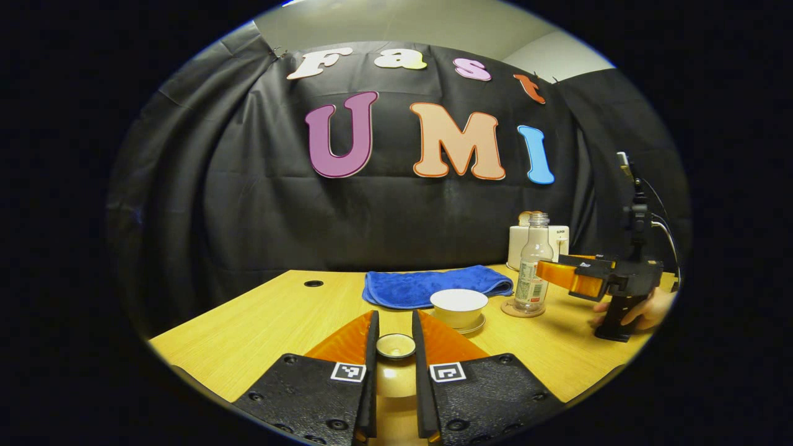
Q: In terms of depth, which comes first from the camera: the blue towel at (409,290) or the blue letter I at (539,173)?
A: blue towel
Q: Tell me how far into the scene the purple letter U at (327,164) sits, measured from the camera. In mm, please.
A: 572
